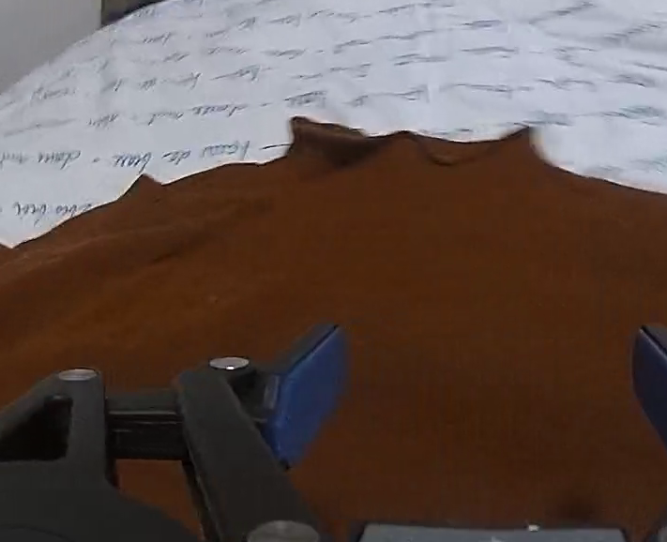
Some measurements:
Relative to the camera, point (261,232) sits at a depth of 15 inches.
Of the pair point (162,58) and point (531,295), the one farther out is point (162,58).
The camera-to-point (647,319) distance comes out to 10 inches.
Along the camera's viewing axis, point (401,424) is 10 inches out.
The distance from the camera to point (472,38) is 21 inches.
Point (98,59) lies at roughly 28 inches from the camera.
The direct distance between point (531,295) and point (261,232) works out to 6 inches.
